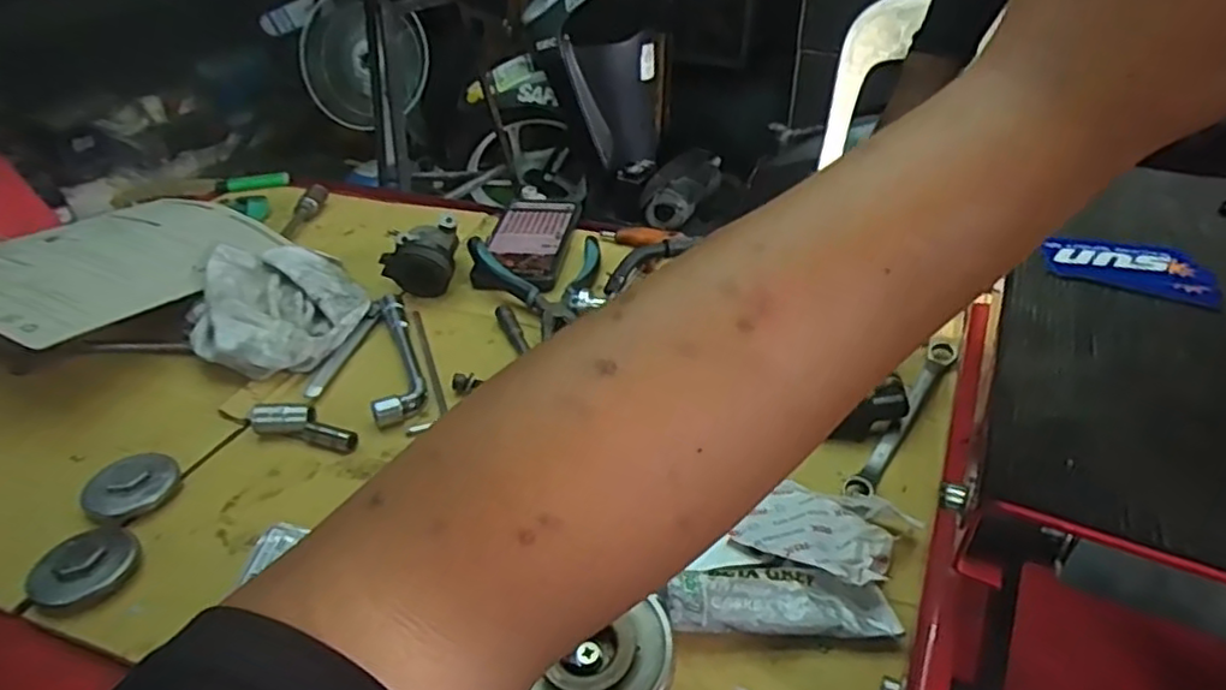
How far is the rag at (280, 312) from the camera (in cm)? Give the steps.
Edge pixels: (191, 308), (369, 308)
True span ≈ 15.0 cm
Apparent span = 369 - 191 = 178 px
Focal length ≈ 760 px
Distance from the camera = focal length × true span / apparent span = 760 × 15.0 / 178 = 64.0 cm
